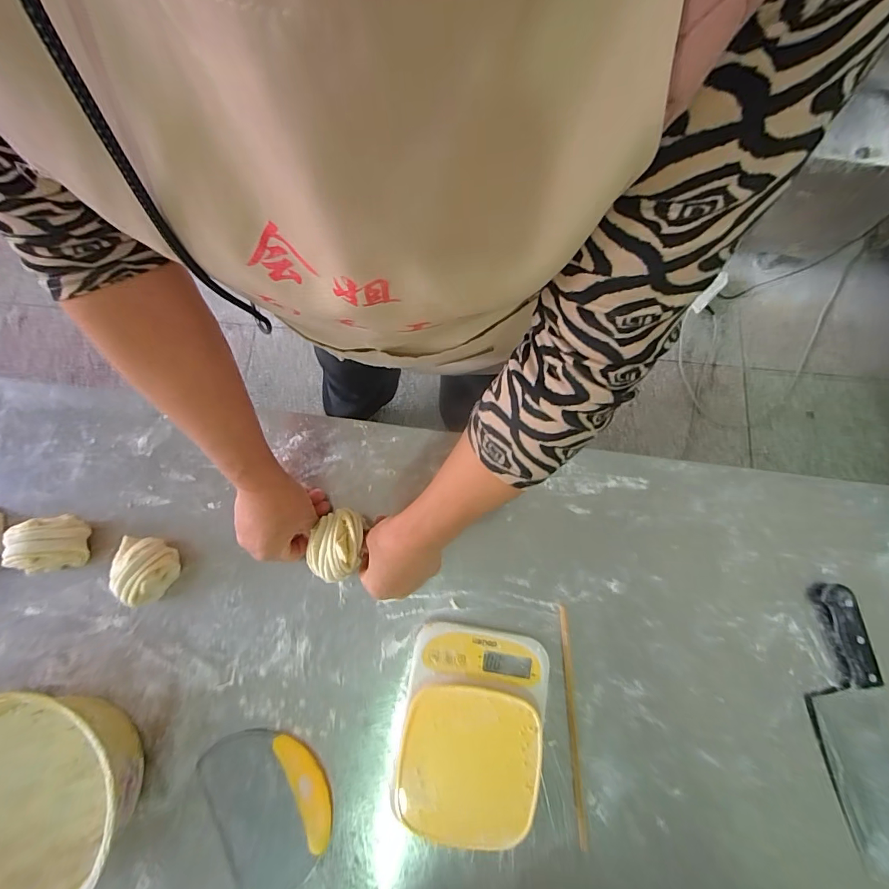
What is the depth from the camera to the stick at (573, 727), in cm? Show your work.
Edge pixels: (562, 605), (584, 851)
Actual size parallel to the image plane ~ 26.9 cm
Apparent size = sqrt((584 - 562)**2 + (851 - 605)**2) = 247 px
Focal length ~ 440 px
Distance = focal length * actual size / apparent size = 440 * 26.9 / 247 = 47.9 cm
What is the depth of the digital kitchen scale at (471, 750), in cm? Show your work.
Edge pixels: (489, 629), (454, 849)
Actual size parallel to the image plane ~ 23.4 cm
Apparent size = sqrt((489 - 454)**2 + (849 - 629)**2) = 223 px
Distance = focal length * actual size / apparent size = 440 * 23.4 / 223 = 46.2 cm
